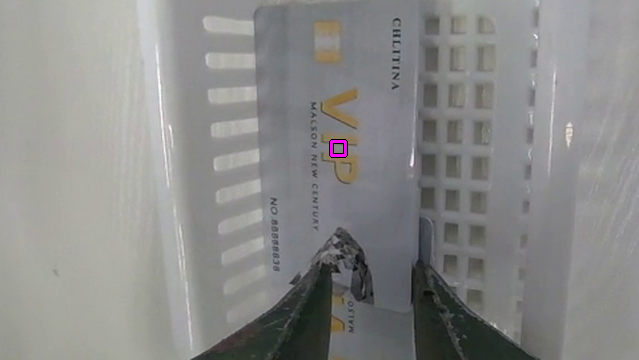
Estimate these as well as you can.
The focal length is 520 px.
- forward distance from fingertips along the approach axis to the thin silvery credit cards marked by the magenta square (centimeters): 3
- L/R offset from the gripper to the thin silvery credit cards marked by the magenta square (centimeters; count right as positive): -1
